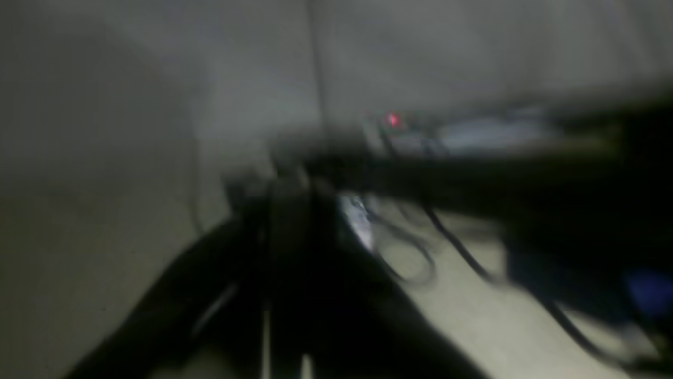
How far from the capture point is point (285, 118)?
15.2 centimetres

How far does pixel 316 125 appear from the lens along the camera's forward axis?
0.509ft

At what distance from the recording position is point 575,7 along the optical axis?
174 mm

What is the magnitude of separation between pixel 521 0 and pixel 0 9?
0.515 feet

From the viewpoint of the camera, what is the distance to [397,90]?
0.161 m

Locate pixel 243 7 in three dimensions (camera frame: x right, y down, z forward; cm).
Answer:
(-2.8, -5.3, 14.7)

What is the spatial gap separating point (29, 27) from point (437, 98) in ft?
0.405

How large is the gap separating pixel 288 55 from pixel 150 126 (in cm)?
4.7

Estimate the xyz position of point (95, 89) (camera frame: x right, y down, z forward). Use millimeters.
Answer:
(-70, -29, 138)

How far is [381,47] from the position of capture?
158 mm

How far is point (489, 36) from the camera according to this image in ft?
0.548

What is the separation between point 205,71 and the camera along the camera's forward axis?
14.6 cm

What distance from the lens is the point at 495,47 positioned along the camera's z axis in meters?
0.168

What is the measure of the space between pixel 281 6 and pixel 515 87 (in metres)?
0.081

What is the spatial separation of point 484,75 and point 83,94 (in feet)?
0.409

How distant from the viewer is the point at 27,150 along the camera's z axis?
13.4 cm

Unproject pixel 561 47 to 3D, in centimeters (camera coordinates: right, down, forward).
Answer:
(7.3, -4.6, 17.4)
